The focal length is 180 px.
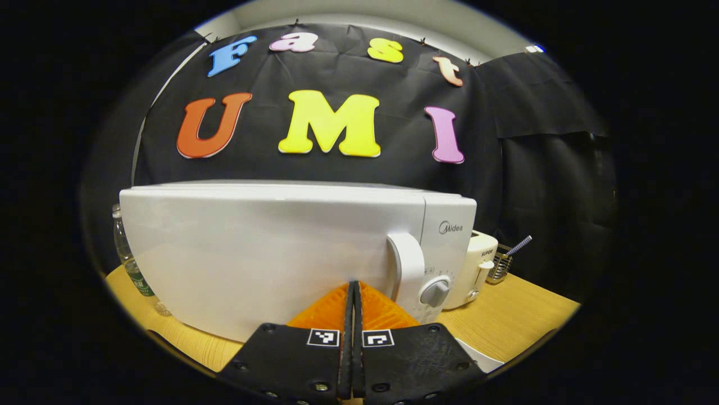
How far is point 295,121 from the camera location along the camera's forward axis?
51.0cm

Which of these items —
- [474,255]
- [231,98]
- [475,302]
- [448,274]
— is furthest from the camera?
[231,98]

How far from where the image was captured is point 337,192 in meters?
0.119

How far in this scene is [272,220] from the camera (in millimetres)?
107

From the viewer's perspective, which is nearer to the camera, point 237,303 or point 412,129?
point 237,303

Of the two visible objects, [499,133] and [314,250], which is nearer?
[314,250]

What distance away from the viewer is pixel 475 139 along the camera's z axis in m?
0.634

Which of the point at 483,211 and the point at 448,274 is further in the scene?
the point at 483,211

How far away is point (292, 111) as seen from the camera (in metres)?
0.504

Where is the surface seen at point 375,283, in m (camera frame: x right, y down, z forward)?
(0.015, 0.073, 0.134)

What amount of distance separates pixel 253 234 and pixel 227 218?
0.074 ft

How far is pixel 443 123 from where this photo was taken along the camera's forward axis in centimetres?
60.8

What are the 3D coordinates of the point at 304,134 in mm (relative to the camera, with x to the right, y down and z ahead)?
(-170, -257, 521)

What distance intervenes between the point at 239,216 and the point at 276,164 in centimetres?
46.6

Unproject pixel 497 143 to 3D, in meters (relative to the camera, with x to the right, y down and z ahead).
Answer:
(0.707, -0.350, 0.648)

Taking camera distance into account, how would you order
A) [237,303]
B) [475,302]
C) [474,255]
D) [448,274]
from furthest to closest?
[475,302], [474,255], [448,274], [237,303]

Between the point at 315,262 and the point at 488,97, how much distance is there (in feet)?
3.816

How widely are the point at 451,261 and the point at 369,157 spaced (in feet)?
1.605

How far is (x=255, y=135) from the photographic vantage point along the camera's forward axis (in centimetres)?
47.5

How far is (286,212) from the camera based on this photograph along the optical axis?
0.356 feet

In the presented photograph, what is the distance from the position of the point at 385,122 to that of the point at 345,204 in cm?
58.3

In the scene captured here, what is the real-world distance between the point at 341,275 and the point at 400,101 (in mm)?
721

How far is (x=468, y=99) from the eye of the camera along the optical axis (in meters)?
0.621
